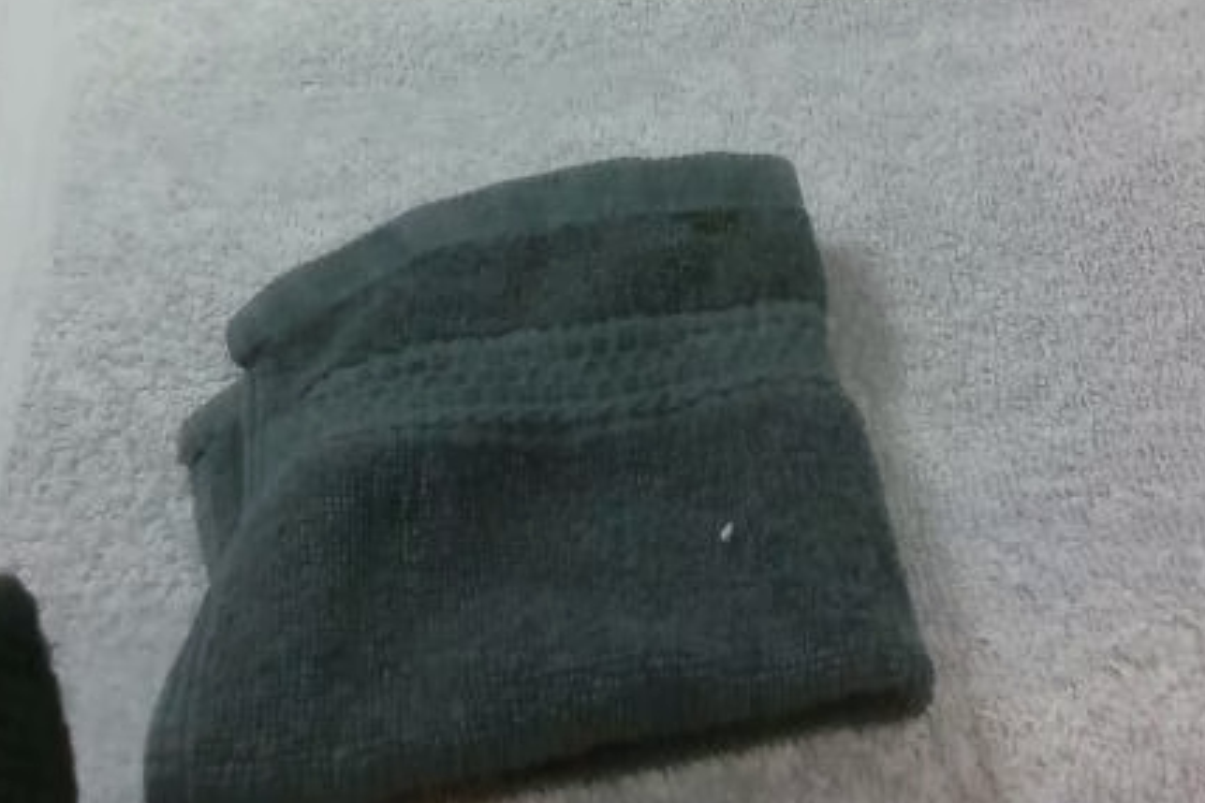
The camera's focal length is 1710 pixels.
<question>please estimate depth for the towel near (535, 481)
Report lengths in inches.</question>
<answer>~13.7 in</answer>
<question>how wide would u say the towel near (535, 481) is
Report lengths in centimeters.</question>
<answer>~14.7 cm</answer>
